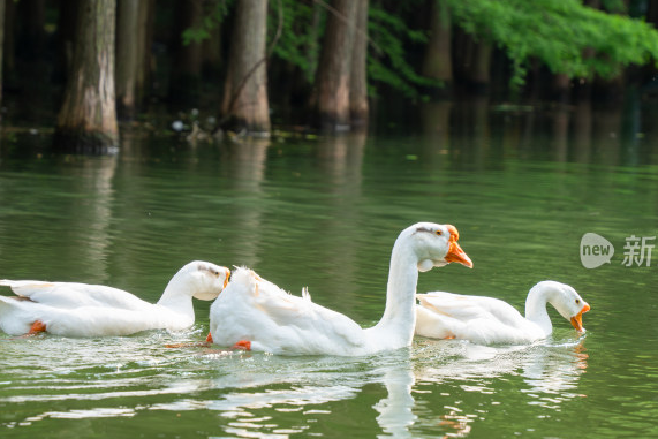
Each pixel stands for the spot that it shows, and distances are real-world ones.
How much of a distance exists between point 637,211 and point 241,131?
10810 millimetres

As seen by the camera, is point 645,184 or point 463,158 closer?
point 645,184

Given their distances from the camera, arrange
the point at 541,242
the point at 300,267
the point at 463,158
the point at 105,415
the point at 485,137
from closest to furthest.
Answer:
the point at 105,415, the point at 300,267, the point at 541,242, the point at 463,158, the point at 485,137

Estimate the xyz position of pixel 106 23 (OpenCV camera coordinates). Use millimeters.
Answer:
(-3265, -2877, 20995)

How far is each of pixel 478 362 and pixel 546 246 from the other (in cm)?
535

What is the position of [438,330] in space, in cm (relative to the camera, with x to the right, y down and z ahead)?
(75, 76, 967)

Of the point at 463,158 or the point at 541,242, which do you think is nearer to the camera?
the point at 541,242

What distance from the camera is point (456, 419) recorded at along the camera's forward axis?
24.0ft

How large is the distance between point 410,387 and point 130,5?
832 inches

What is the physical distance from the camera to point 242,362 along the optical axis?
8.48m

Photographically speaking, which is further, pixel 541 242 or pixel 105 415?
pixel 541 242

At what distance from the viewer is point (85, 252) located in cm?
1269

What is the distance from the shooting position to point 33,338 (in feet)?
29.3

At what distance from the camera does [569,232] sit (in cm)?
1519

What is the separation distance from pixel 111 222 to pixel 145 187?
337 cm

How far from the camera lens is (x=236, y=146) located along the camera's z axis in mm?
24565

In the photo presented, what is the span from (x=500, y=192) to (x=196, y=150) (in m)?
6.89

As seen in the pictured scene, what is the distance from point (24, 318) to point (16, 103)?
82.9 feet

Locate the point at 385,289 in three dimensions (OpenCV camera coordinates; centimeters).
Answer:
(45, 57, 1138)

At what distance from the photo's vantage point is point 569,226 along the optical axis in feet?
51.3

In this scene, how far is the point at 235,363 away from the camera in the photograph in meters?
8.45

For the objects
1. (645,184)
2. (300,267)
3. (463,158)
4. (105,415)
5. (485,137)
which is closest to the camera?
(105,415)

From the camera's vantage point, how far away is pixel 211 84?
4129 centimetres
